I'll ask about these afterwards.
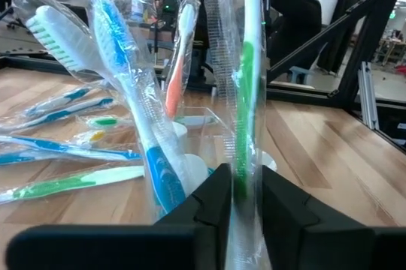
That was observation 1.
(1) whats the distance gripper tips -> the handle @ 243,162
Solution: 0.7 inches
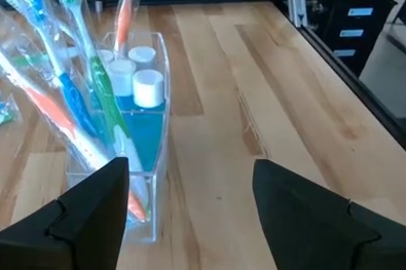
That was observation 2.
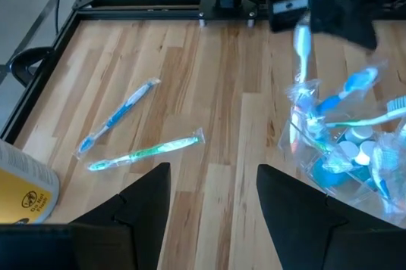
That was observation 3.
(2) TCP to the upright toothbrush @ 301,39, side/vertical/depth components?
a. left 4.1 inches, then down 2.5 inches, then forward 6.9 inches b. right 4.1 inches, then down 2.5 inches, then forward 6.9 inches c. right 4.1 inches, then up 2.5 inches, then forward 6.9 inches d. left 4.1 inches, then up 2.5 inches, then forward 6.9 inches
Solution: c.
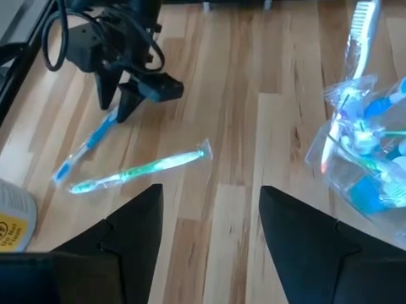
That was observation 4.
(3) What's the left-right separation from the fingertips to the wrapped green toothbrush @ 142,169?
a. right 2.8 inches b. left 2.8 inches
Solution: b.
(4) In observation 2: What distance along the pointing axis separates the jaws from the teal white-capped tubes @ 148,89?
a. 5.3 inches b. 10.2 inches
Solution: a.
